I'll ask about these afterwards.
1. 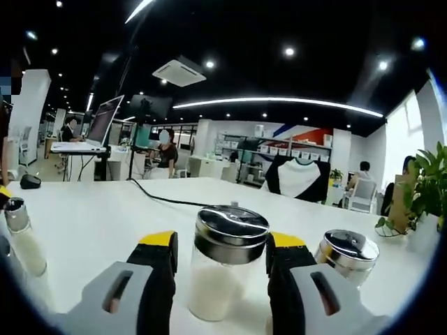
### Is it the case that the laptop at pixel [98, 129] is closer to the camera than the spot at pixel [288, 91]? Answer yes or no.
yes

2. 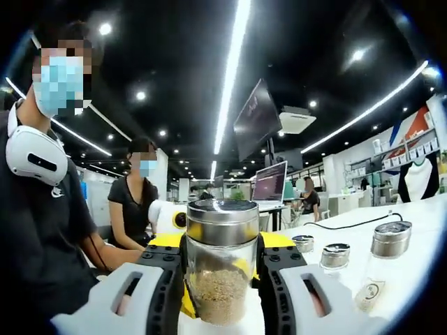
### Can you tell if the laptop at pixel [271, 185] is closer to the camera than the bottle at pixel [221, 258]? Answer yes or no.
no

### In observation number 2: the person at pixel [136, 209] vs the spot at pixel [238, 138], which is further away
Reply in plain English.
That's the spot at pixel [238, 138].

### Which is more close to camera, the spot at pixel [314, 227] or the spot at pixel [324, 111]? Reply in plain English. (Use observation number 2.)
Pretty sure it's the spot at pixel [314, 227].

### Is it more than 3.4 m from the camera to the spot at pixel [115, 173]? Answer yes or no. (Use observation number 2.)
yes

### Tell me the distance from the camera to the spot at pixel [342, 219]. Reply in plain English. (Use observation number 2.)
The spot at pixel [342, 219] sits about 0.56 m away.

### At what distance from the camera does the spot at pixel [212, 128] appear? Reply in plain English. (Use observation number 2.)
3.97 m.

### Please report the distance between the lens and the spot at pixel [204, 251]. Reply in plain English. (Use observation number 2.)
It's about 0.08 m away.

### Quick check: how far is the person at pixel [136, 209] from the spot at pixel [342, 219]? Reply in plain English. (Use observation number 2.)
That's roughly 1.12 m.

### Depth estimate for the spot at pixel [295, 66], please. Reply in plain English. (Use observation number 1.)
The depth is 2.15 m.

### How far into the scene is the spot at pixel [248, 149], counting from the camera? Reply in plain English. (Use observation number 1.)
Depth: 3.62 m.

